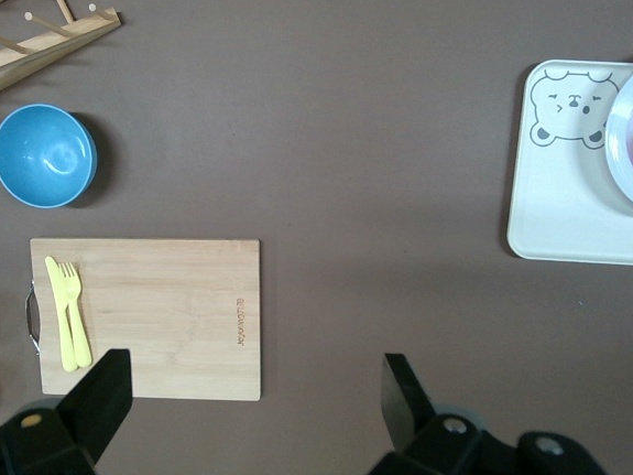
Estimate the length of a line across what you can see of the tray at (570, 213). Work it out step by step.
True span ≈ 26.8 cm
Edges: (570, 61), (570, 260)
Span in the image = 260 − 61 = 199 px
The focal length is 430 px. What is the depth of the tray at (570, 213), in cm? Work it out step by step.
Depth = focal length × true span / span in the image = 430 × 26.8 / 199 = 57.9 cm
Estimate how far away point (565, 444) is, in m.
0.098
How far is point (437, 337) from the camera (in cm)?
61.4
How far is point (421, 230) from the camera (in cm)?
59.7
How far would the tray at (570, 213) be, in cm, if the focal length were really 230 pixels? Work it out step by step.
Depth = focal length × true span / span in the image = 230 × 26.8 / 199 = 31.0 cm
